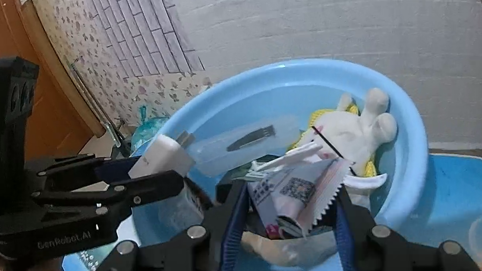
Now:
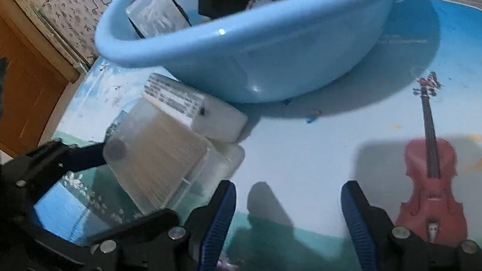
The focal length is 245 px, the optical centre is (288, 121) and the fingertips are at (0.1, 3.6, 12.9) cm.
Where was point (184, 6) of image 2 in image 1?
[204, 186]
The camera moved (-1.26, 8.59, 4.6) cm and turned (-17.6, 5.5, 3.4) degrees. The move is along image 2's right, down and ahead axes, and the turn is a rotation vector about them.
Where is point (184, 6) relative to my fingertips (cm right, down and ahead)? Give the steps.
Same point in image 1: (204, 186)
Lens distortion: too large to triangulate
Depth by eye ≈ 17.1 cm
Right of the camera ≈ -8.5 cm
Down from the camera ≈ -9.4 cm
From the fingertips = (right, down, depth) − fingertips = (-8.5, -9.4, 17.1) − (0.1, 3.6, 12.9) = (-8.6, -13.0, 4.2) cm
Between the fingers? no
